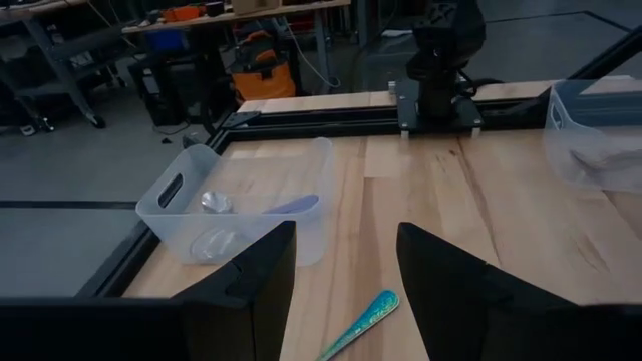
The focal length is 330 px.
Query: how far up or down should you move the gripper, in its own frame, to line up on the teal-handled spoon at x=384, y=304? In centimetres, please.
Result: Down: 14.9 centimetres.
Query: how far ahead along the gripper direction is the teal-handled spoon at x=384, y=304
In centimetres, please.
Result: ~14.3 centimetres.
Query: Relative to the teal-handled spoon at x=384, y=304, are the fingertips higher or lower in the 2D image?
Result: Higher.
